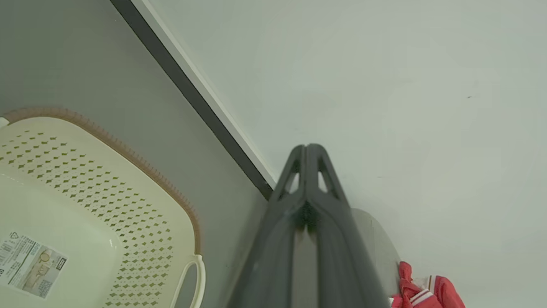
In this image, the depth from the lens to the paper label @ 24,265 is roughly 15.4 in.
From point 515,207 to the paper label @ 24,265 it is 39.1 in.
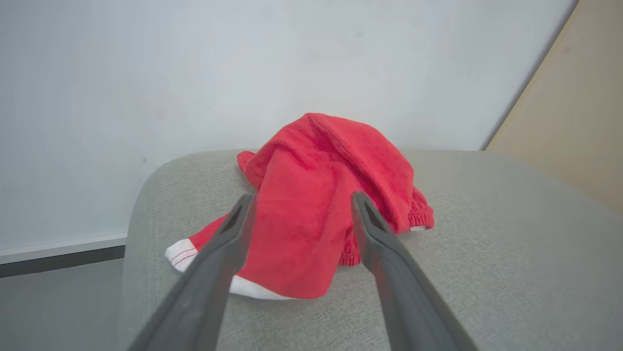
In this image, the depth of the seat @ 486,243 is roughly 10.3 in.
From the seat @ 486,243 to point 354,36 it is 15.5 in.
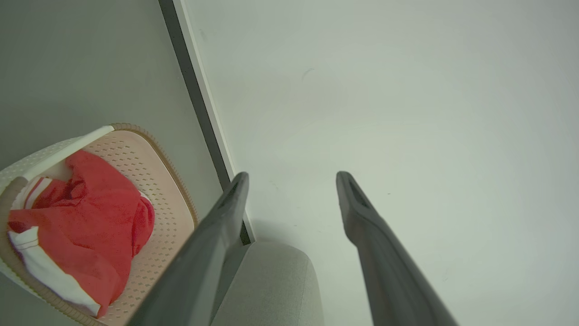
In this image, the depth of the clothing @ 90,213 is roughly 13.7 in.
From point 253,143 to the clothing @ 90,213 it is 16.6 in.
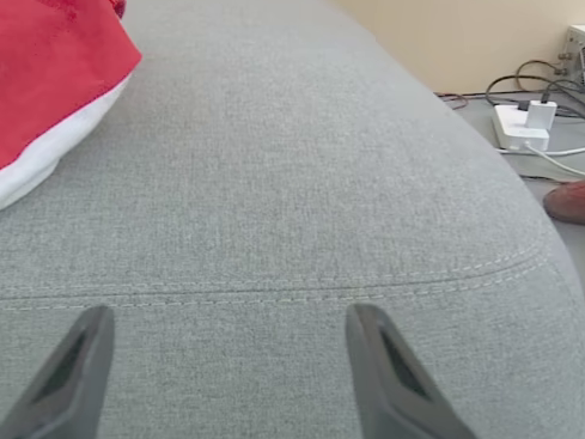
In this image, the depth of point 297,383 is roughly 8.9 in.
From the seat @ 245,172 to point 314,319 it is 3.1 in.
